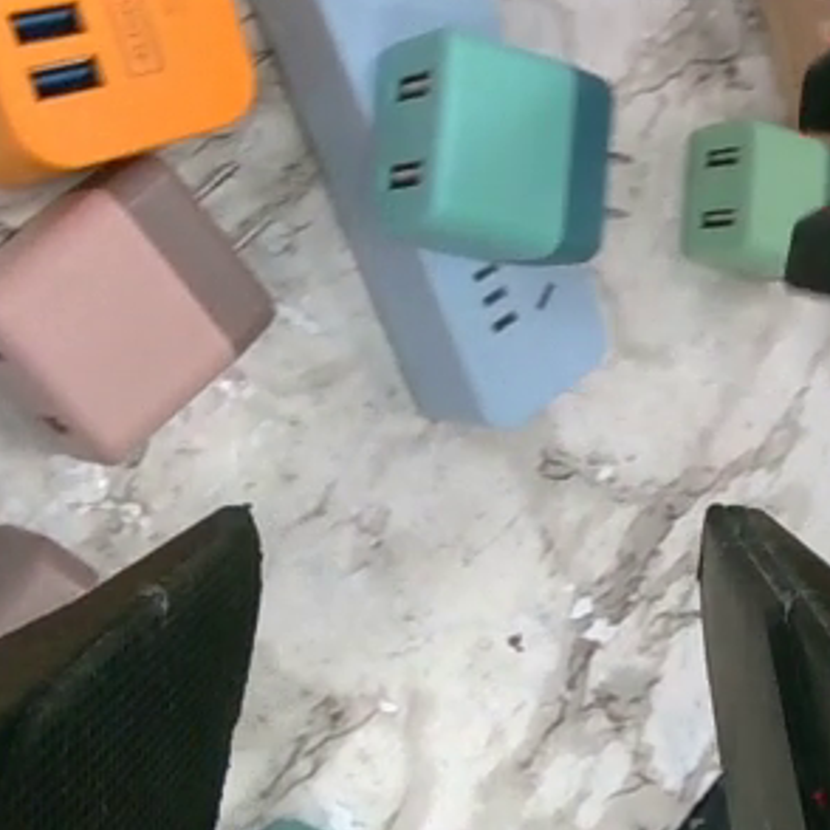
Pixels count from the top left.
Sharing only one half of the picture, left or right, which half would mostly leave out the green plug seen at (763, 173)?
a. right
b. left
b
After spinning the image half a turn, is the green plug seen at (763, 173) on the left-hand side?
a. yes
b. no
a
